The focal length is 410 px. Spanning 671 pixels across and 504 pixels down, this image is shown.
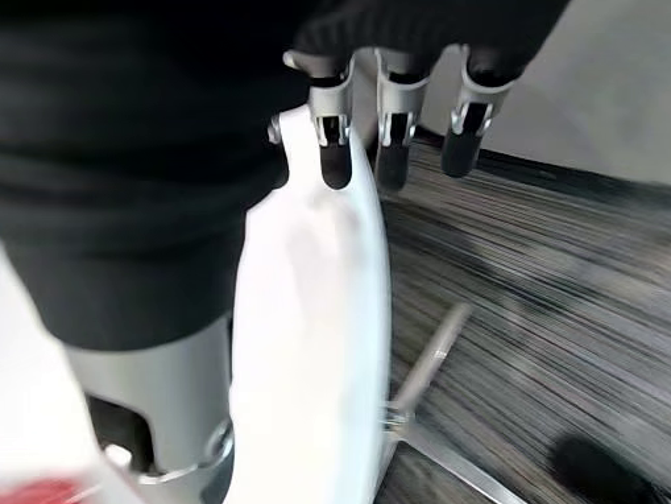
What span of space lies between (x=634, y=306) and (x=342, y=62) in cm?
61.6

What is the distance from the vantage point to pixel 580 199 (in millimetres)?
639

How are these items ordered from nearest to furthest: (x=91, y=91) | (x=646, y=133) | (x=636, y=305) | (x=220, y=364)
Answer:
(x=91, y=91) → (x=220, y=364) → (x=646, y=133) → (x=636, y=305)

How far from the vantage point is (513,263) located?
0.66 meters

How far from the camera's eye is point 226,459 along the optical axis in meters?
0.08

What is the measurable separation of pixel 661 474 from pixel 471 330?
0.27m

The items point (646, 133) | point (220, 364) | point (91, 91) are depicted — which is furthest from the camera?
point (646, 133)

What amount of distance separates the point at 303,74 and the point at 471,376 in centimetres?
64.1

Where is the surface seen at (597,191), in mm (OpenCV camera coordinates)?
(380, -87, 630)

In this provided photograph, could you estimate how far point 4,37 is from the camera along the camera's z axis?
0.122 feet

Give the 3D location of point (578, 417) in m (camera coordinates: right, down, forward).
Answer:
(0.310, 0.212, 0.546)

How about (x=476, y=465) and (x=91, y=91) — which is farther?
(x=476, y=465)

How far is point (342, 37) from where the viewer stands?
2.24 inches

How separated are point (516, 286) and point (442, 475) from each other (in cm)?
29.6

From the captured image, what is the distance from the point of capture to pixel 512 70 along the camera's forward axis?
4.29 inches

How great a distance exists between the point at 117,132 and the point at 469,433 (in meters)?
0.66

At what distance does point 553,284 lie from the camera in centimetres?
61.7

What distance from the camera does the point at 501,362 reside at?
61.5 cm

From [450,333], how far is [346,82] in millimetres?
598

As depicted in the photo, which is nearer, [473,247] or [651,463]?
[651,463]

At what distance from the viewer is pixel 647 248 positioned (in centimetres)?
57.6

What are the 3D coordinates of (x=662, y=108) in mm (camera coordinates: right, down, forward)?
(275, -120, 368)

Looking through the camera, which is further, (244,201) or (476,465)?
(476,465)
